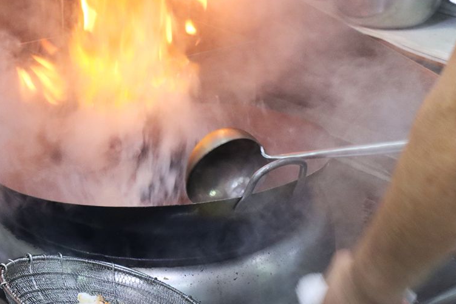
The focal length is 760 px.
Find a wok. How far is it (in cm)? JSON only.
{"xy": [169, 222], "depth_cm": 94.1}
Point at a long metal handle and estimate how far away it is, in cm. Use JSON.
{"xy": [345, 151], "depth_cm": 97.7}
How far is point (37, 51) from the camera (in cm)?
147.5
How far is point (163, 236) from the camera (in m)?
0.952
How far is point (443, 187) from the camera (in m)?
0.655
